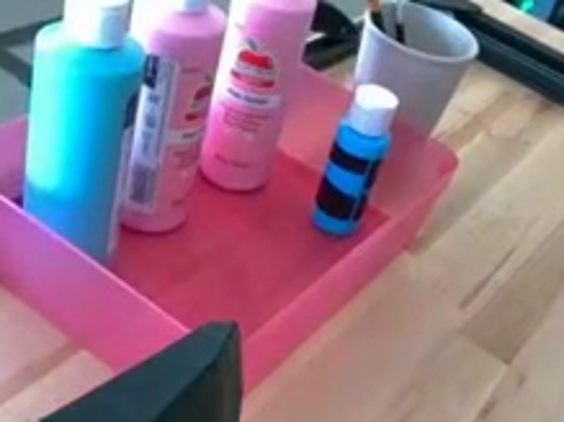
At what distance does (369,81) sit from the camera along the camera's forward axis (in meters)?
0.577

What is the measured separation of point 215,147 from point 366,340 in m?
0.161

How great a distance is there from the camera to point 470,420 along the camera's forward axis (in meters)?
0.450

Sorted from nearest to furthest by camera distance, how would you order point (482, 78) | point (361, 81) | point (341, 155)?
point (341, 155)
point (361, 81)
point (482, 78)

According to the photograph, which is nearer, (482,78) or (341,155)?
(341,155)

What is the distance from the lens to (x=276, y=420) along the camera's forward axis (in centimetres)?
42.3

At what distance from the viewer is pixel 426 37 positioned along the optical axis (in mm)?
605

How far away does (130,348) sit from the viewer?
0.408m

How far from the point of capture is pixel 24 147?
454 mm

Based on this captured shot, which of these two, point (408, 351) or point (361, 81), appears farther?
point (361, 81)

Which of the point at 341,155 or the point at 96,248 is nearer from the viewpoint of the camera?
the point at 96,248

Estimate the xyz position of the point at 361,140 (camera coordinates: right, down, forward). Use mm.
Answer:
(50, -43, 508)

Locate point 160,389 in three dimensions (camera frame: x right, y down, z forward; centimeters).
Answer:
(-1.2, 1.8, 8.6)

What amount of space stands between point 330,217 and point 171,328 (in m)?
0.192

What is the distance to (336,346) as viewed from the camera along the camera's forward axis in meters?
0.474

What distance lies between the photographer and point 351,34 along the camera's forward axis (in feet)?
2.453

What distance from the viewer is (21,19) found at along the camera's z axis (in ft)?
8.003

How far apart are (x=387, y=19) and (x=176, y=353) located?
51.7 cm

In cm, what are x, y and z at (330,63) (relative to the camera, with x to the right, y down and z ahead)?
(4.4, -12.9, 73.3)

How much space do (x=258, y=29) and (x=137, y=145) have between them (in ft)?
0.318

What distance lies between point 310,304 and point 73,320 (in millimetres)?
118

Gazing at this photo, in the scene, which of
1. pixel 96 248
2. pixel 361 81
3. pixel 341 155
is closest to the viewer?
pixel 96 248

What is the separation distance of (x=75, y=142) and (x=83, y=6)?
0.064 metres
